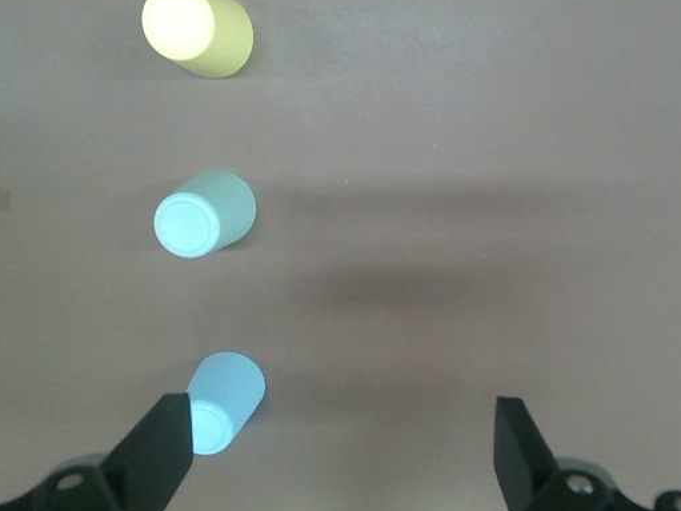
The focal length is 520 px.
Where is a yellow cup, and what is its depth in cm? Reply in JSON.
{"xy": [195, 26], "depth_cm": 38.7}
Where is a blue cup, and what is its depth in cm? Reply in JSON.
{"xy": [209, 212], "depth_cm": 42.4}
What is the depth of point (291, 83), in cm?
48.2
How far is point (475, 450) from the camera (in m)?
0.564
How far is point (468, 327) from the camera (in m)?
0.532
